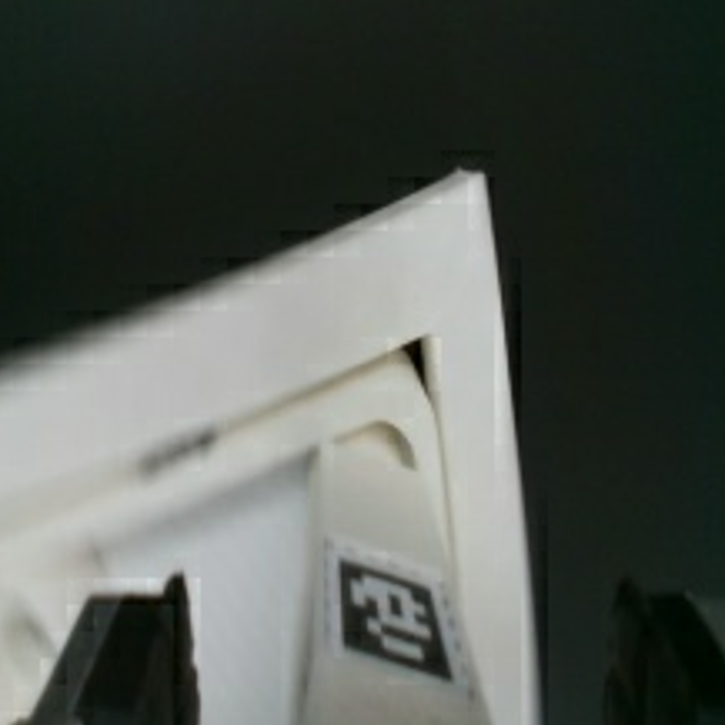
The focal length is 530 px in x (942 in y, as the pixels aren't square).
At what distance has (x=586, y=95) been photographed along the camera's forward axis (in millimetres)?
170

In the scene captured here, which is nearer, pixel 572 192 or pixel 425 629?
pixel 425 629

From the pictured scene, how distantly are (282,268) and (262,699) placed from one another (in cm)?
9.2

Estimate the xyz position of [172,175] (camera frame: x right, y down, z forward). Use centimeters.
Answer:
(-5.9, -3.3, 16.5)

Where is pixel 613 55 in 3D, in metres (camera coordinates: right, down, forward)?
(0.081, -0.056, 0.170)

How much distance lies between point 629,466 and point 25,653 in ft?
0.672

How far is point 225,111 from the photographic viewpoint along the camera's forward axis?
164mm

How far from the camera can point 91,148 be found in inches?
6.41

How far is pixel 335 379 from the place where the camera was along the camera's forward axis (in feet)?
0.495

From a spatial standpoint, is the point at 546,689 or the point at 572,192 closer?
the point at 572,192

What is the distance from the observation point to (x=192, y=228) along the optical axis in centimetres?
16.7

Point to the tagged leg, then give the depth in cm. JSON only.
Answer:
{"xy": [389, 609], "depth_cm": 10.1}

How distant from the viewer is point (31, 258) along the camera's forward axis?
0.165 meters

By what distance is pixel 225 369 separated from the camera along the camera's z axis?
5.78 inches

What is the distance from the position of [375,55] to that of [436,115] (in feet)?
0.072

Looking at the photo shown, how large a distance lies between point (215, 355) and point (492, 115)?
96 millimetres

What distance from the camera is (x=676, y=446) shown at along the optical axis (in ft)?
0.614
